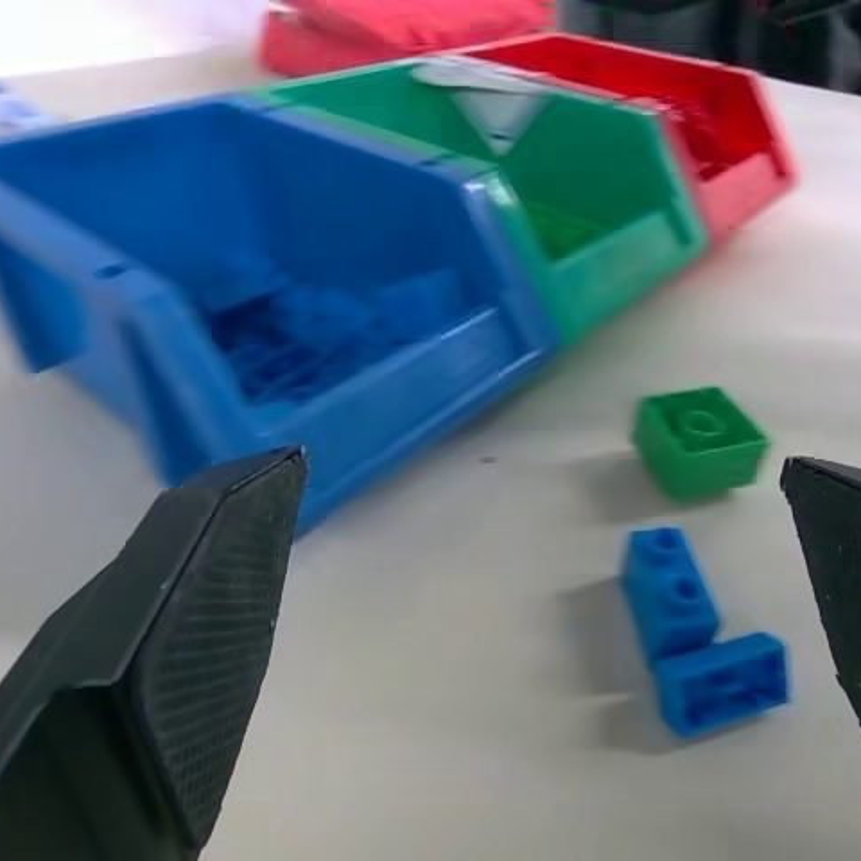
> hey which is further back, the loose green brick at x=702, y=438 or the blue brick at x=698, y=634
loose green brick
